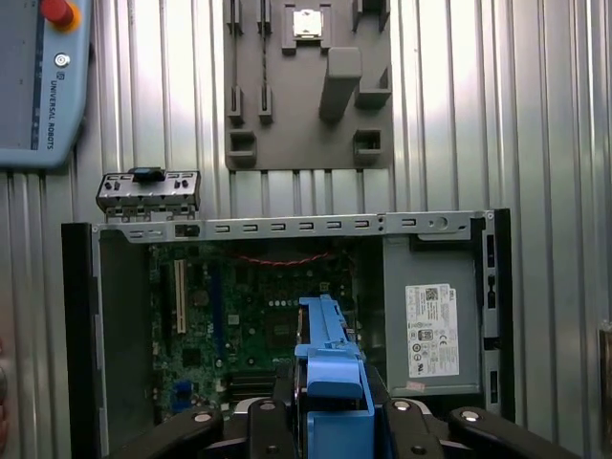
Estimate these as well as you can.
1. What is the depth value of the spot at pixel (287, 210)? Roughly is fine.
About 47 cm.
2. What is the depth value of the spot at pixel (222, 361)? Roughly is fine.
About 46 cm.
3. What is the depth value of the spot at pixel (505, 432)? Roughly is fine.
About 10 cm.
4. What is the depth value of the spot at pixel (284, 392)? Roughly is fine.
About 12 cm.
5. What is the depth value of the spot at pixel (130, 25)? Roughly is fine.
About 47 cm.
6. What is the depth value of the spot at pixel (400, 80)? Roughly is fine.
About 48 cm.
